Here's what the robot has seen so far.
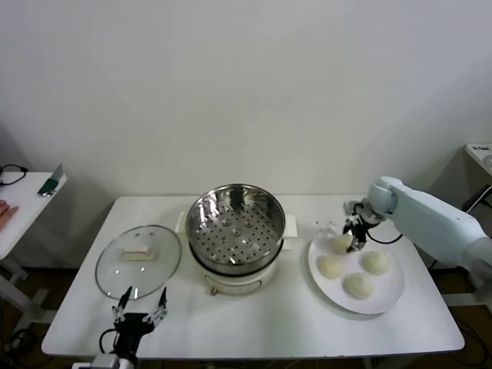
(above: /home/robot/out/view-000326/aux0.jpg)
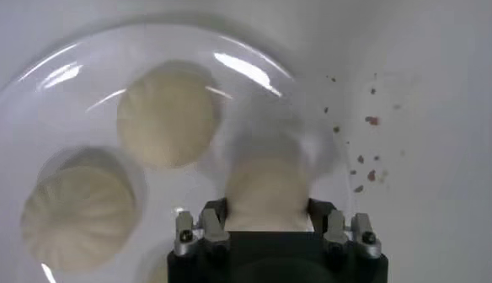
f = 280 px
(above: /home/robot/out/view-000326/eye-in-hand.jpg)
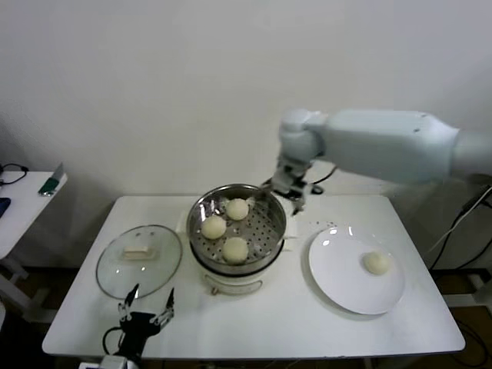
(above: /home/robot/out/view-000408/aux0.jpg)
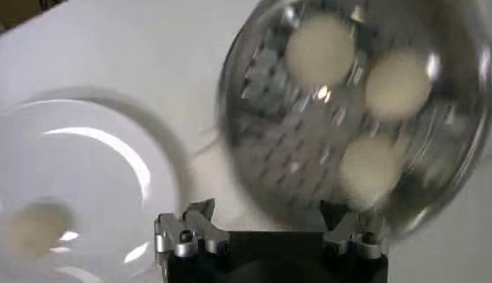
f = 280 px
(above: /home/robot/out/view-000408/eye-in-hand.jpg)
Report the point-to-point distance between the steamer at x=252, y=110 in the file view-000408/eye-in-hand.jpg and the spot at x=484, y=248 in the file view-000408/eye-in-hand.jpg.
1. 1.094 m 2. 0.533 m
2. 0.533 m
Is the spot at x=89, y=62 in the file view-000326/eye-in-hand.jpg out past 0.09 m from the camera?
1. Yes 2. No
1. Yes
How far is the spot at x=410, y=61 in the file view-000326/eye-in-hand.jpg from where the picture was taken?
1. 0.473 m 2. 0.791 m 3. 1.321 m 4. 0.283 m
4. 0.283 m
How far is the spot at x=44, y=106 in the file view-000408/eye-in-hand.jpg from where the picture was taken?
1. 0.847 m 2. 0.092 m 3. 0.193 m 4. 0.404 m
4. 0.404 m
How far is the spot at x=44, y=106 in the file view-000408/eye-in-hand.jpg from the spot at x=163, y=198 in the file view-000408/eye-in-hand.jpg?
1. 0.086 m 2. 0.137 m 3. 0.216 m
3. 0.216 m
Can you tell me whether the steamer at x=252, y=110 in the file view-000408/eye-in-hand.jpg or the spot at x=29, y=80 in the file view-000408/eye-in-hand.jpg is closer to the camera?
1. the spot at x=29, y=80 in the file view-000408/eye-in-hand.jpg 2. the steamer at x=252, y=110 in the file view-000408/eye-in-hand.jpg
2. the steamer at x=252, y=110 in the file view-000408/eye-in-hand.jpg
